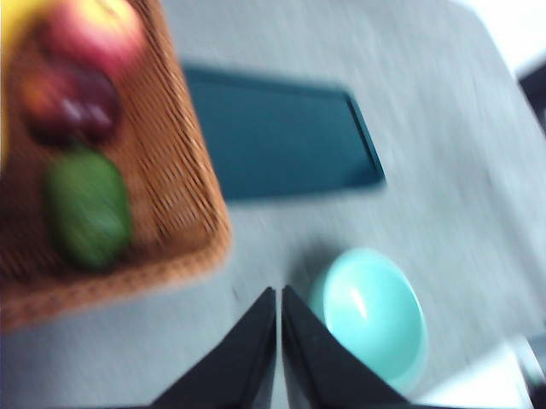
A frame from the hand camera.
Prompt: Exercise: find the lateral displacement from the fingertips to the wicker basket seen at [181, 239].
Response: left: 7.8 centimetres

Prompt: Give me the side offset to the avocado seen at [86, 198], measured from the fingertips.
Response: left: 12.2 centimetres

Prompt: Would a 5.9 centimetres advance of the TCP along its approach vector fall short of the avocado seen at [86, 198]? (Y/N)
Response: Y

Prompt: How far across, left or right, is the red fruit seen at [69, 100] from the jaws?
Response: left: 14.1 centimetres

Prompt: What distance along the pointing axis separates the jaws from the red fruit seen at [69, 100]?
Response: 16.2 centimetres

